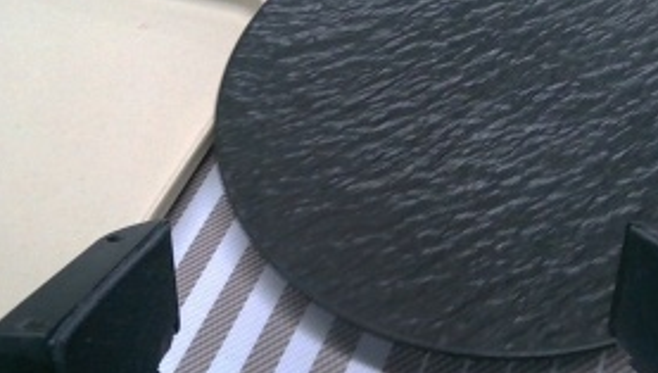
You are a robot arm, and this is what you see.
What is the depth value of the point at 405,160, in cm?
Roughly 19.5 centimetres.

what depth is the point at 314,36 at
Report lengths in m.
Roughly 0.229 metres.

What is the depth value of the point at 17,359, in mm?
Roughly 61 millimetres.

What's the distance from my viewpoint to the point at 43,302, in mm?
Roughly 68 millimetres.

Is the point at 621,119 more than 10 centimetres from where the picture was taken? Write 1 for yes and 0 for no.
1

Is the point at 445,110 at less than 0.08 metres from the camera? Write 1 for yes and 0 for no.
0

